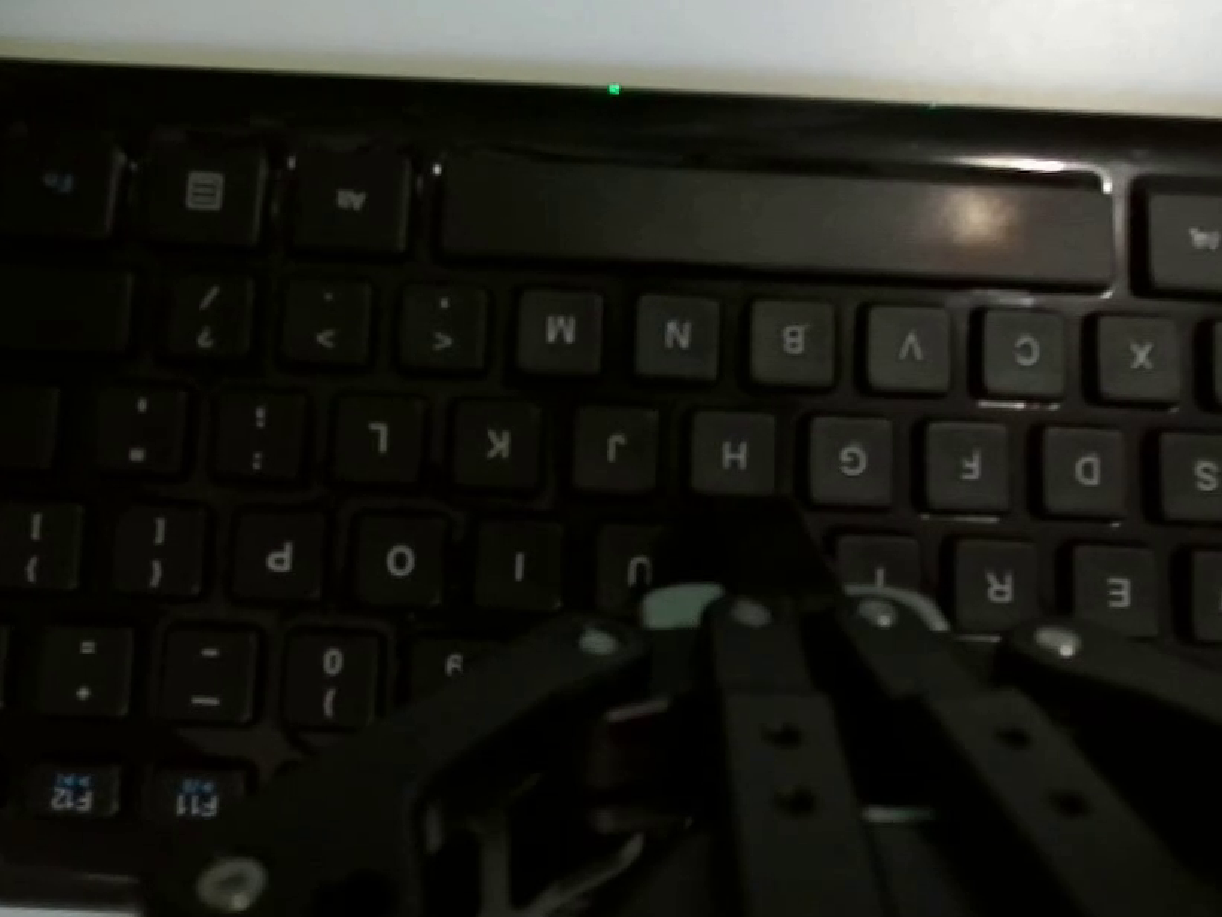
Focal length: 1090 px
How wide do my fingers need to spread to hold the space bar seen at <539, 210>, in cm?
1.6 cm
